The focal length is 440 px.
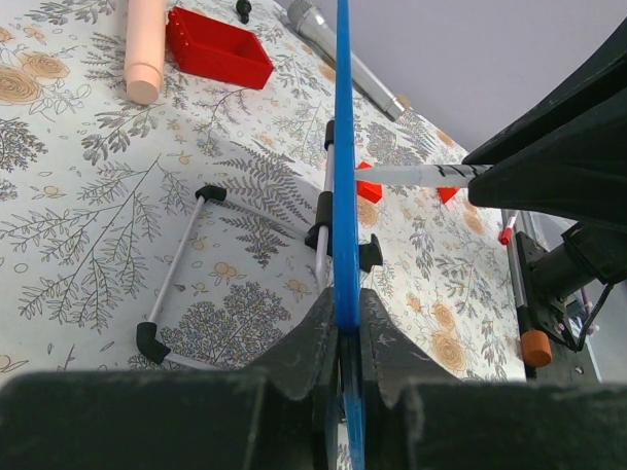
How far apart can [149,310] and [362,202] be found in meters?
0.274

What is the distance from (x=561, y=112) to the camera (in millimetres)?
173

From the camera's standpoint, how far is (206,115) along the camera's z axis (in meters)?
0.437

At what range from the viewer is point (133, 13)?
43.1 cm

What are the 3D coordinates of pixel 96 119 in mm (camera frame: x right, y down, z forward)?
(-166, -89, 357)

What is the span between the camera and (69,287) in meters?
0.264

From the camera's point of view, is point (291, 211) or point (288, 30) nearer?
point (291, 211)

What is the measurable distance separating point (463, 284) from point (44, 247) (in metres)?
0.400

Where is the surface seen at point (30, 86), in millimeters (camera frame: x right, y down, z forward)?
(-206, -108, 344)

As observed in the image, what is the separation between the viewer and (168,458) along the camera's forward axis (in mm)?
31

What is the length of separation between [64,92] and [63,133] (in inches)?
1.83

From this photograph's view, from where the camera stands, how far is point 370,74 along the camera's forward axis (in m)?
0.671

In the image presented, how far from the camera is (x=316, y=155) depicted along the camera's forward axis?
0.498 metres

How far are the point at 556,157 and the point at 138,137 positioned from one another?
314 millimetres

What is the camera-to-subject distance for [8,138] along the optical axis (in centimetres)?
30.7

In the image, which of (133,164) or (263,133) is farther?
(263,133)

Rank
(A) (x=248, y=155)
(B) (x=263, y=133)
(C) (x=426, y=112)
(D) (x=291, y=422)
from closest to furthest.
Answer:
(D) (x=291, y=422) < (A) (x=248, y=155) < (B) (x=263, y=133) < (C) (x=426, y=112)

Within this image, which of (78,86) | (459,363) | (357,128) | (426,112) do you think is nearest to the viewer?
(78,86)

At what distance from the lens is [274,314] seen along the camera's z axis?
327mm

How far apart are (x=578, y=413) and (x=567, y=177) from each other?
0.168 meters

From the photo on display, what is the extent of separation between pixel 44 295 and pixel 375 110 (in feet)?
1.743

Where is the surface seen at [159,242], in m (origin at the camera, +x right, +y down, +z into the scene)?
(-0.105, 0.005, 0.315)

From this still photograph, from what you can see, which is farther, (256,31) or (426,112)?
(426,112)
